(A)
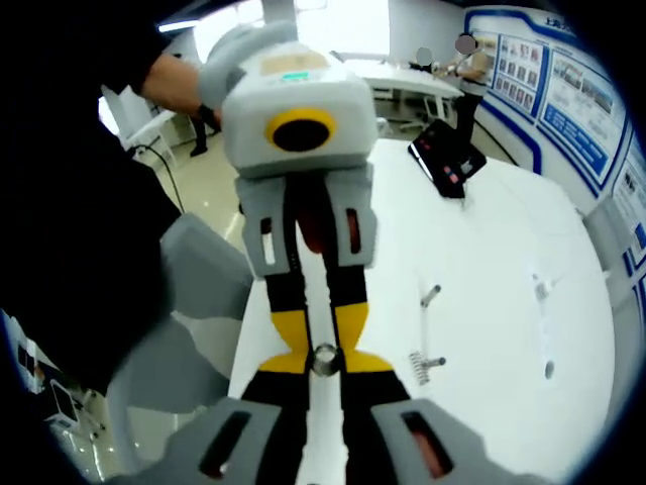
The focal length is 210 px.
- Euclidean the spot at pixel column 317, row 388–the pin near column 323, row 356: 0.185 m
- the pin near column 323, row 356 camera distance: 0.115 m
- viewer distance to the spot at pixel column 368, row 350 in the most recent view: 0.274 m
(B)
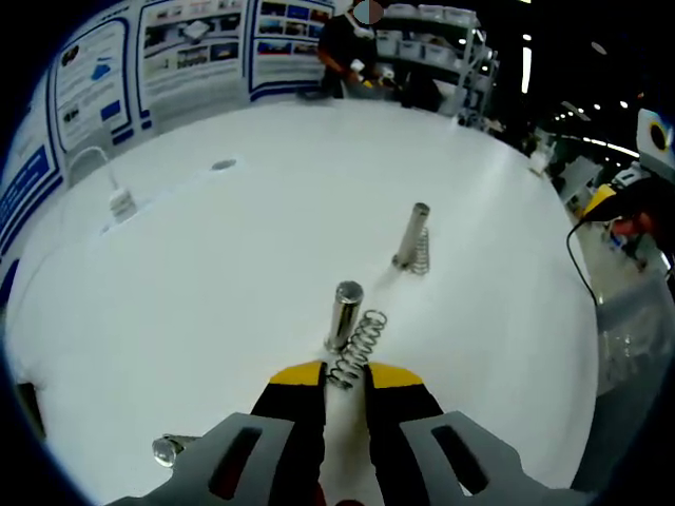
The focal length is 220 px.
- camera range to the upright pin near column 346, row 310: 0.091 m
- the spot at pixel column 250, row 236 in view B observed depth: 0.189 m
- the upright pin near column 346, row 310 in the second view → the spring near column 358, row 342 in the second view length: 0.053 m
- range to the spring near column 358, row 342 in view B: 0.133 m
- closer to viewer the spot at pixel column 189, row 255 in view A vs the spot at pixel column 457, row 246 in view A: the spot at pixel column 189, row 255 in view A
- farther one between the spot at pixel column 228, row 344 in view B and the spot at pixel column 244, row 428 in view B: the spot at pixel column 228, row 344 in view B
